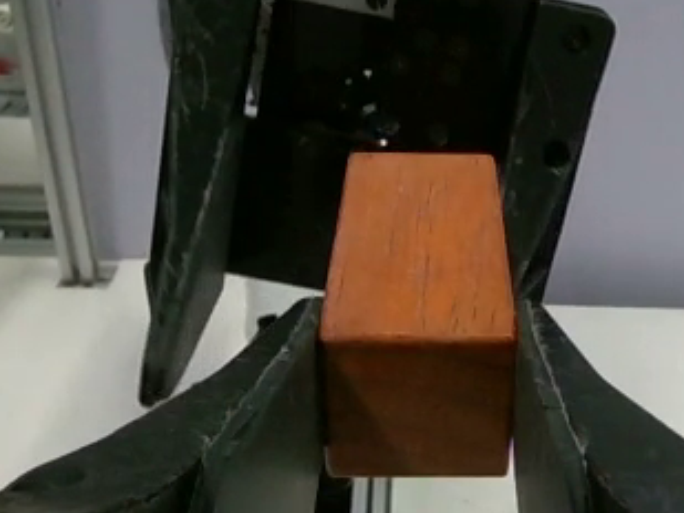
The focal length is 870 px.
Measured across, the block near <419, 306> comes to 3 cm.
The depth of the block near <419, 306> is 14 cm.
